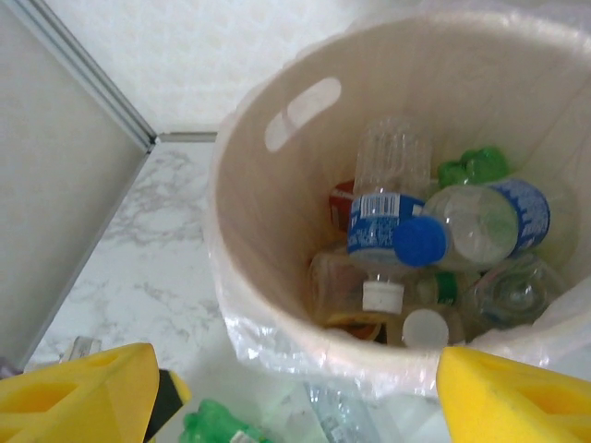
width of the labelled bottle at (473, 226) in scene:
2 inches
distance between the labelled bottle at (473, 226) and the blue-and-white label at (526, 198):
2 inches
camera-to-labelled bottle at (473, 226) distance:
9 inches
estimated depth of the green bottle at (485, 165):
13 inches
